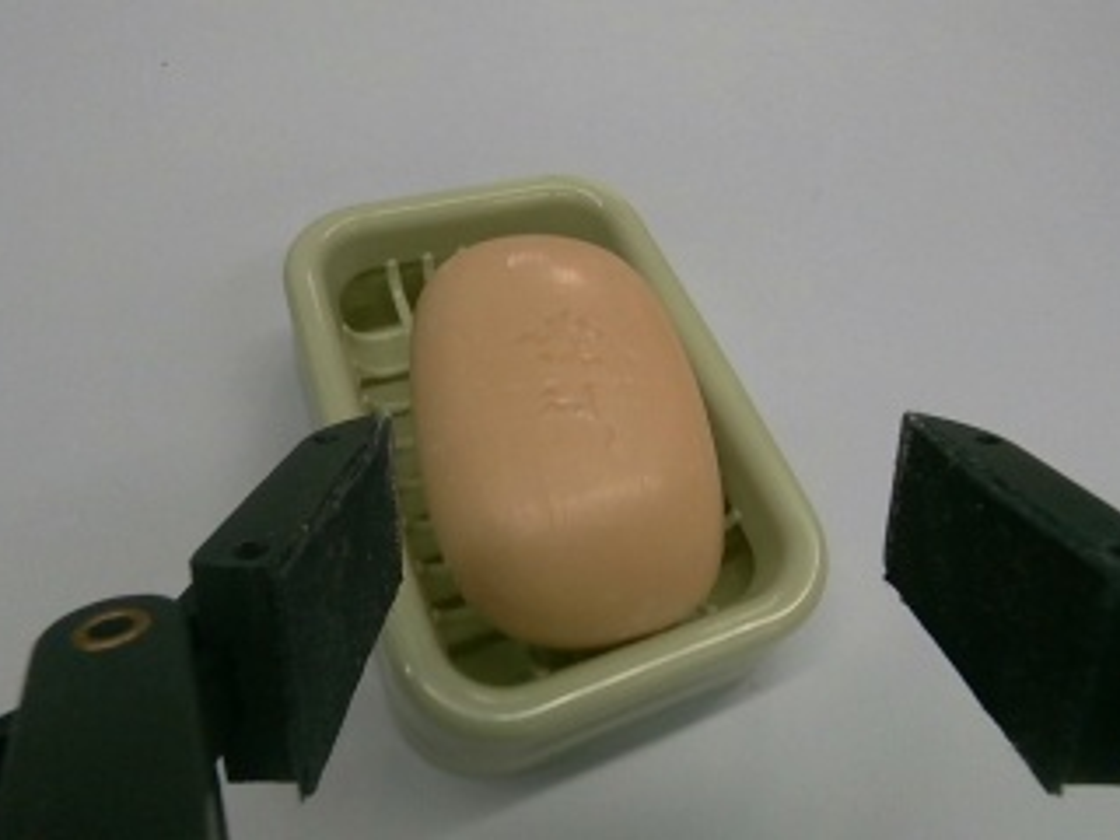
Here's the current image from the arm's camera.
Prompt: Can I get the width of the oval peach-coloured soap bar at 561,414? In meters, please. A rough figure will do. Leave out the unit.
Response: 0.06

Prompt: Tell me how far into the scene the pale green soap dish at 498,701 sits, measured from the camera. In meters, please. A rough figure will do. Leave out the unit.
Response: 0.12

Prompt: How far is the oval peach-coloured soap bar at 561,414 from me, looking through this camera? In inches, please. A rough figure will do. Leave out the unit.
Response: 5

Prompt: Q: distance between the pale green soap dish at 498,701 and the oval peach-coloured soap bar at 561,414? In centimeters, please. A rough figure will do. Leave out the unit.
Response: 5

